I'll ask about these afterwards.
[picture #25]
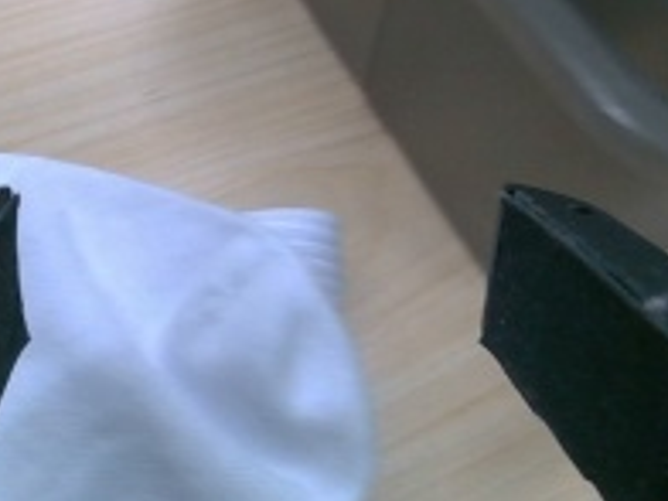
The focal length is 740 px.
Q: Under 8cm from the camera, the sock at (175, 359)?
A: No.
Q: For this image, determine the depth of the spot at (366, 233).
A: 19.4cm.
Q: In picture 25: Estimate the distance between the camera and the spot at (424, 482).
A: 17.1cm.
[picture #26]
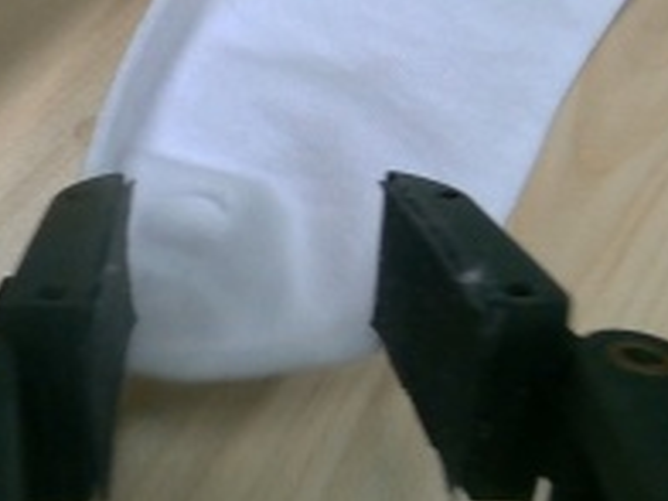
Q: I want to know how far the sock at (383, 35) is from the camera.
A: 15.6cm.
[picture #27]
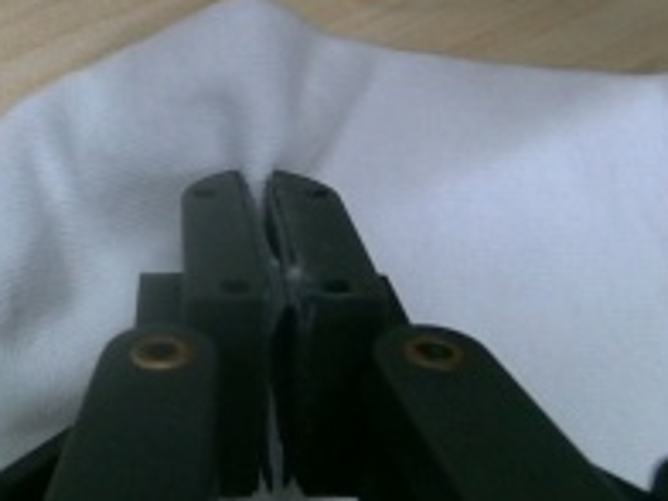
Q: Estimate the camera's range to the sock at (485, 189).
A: 13.2cm.
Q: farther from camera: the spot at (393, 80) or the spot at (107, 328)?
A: The spot at (393, 80).
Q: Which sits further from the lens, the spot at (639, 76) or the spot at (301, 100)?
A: The spot at (639, 76).
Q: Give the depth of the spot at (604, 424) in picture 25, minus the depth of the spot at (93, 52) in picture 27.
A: -3.0cm.
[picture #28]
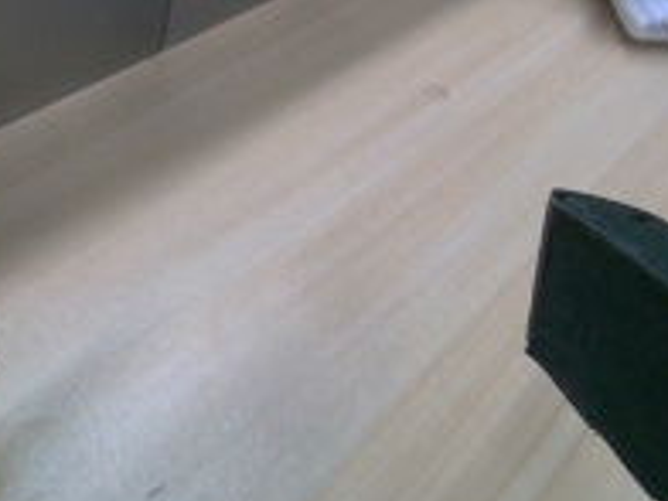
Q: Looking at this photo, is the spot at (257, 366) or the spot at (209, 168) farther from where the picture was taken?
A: The spot at (209, 168).
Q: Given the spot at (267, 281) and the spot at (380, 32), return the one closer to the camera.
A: The spot at (267, 281).
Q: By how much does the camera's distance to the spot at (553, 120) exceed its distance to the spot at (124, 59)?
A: 3.4cm.
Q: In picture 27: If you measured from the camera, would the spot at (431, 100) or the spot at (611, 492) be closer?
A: The spot at (611, 492).
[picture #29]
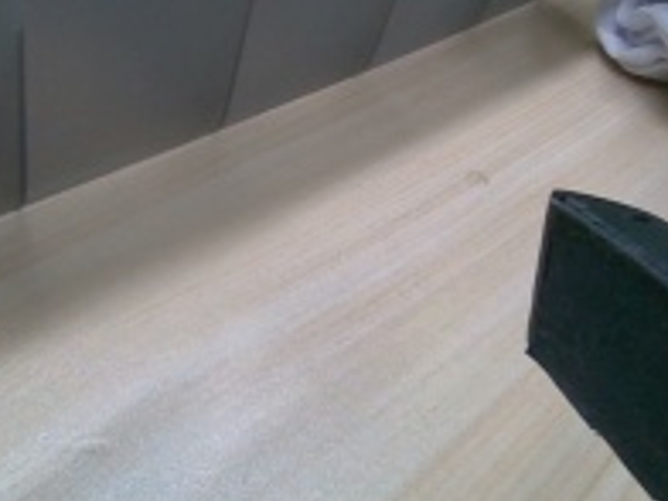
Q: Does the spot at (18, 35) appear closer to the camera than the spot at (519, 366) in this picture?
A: Yes.
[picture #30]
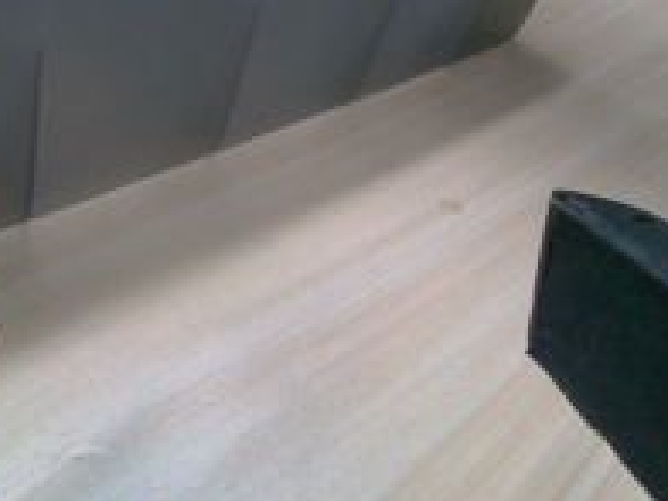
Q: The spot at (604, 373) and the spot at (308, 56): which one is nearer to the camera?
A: The spot at (604, 373).
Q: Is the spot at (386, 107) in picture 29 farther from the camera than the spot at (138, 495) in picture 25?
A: Yes.
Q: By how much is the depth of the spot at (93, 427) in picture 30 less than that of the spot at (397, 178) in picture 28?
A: 3.5cm.
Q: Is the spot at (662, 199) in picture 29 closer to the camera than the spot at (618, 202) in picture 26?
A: No.
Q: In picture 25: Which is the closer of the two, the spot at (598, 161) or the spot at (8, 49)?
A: The spot at (598, 161).
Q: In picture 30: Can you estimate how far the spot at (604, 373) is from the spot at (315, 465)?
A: 7.2cm.
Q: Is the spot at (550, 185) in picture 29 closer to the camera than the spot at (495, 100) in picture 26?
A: No.
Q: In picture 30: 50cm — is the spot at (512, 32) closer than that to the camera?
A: Yes.
